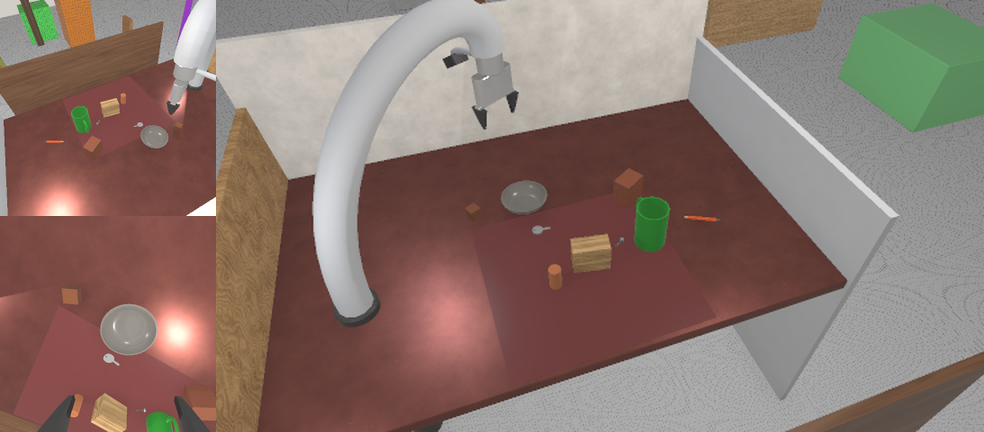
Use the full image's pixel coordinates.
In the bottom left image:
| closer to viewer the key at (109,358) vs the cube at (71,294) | The cube. |
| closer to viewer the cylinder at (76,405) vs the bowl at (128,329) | The bowl. |
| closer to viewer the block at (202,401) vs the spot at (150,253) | The spot at (150,253). |
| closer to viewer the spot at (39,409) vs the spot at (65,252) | The spot at (65,252). |
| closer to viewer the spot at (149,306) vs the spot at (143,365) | The spot at (149,306). |
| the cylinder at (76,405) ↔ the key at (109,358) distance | 16.5 cm. |
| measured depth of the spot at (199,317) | 34.3 cm. |
